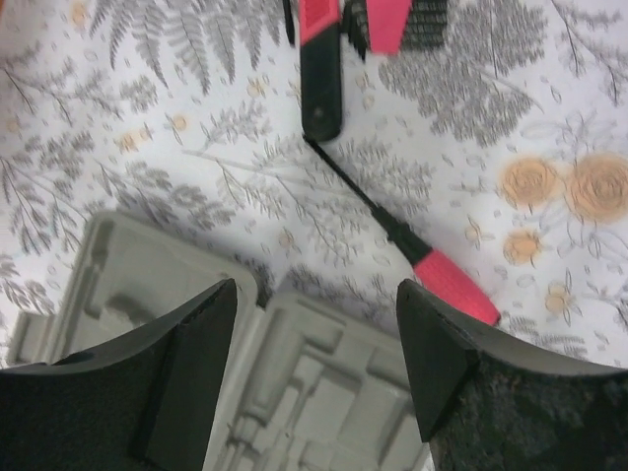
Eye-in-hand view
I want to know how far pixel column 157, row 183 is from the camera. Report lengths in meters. Roughly 0.268 meters from the viewpoint.
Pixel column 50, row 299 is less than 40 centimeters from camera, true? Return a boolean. True
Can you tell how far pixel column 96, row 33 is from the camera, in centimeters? Close to 26.8 centimeters.
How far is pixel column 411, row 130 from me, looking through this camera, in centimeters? The depth is 23.5 centimeters.
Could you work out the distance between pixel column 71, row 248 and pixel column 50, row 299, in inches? My estimate is 1.7 inches.
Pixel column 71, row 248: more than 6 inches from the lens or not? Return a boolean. True
